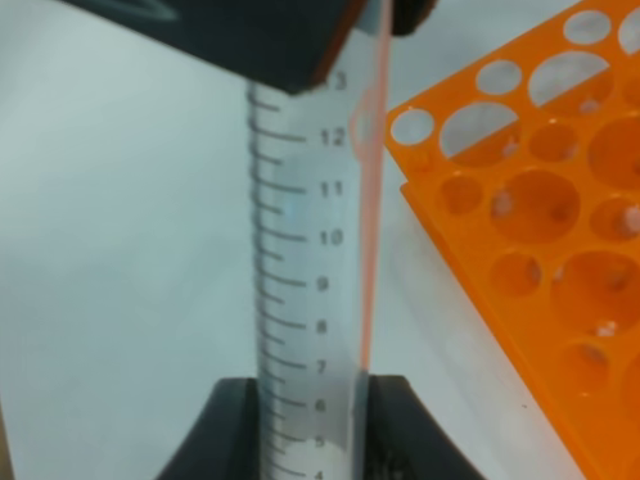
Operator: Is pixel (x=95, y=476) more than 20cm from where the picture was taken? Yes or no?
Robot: Yes.
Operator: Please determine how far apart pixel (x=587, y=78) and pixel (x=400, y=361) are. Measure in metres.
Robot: Estimated: 0.130m.
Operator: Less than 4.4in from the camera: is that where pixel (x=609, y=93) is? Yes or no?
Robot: No.
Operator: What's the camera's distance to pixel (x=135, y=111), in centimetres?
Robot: Close to 41.1cm.
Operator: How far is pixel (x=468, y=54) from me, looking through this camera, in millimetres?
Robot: Looks like 361mm.
